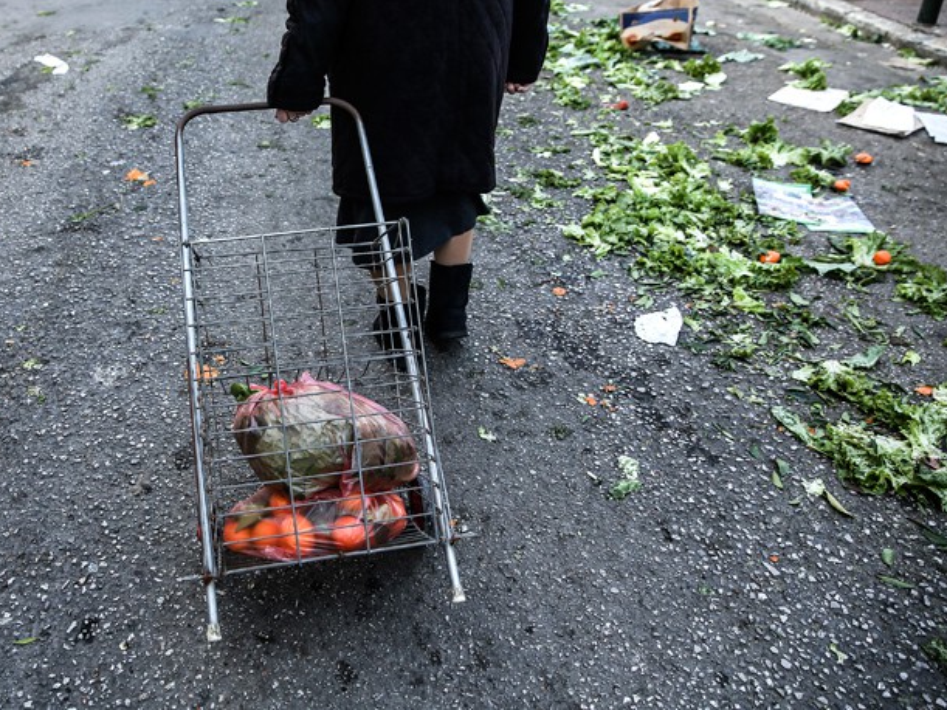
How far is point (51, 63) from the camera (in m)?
6.469
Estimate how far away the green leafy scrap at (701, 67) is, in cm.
633.6
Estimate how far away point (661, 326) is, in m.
3.496
